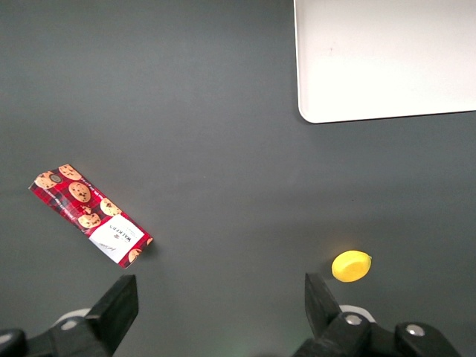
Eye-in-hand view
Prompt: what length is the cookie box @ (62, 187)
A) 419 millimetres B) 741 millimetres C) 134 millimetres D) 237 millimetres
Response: D

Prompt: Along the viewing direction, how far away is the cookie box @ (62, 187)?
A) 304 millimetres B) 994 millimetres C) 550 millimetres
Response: C

